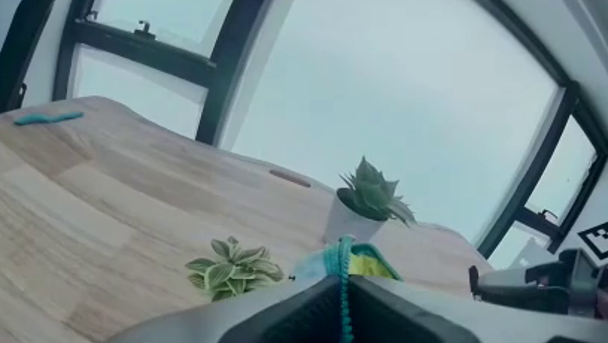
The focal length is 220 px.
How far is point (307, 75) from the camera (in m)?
0.866
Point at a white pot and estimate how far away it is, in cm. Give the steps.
Position in the image: (344, 219)
Opposite edges: (329, 214), (368, 241)
Apparent span = √((368 - 329)² + (241 - 214)²) = 47 px
True span ≈ 8.3 cm
Distance from the camera = focal length · true span / apparent span = 220 · 8.3 / 47 = 38.9 cm
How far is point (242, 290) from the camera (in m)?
0.173
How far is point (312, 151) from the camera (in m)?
0.976
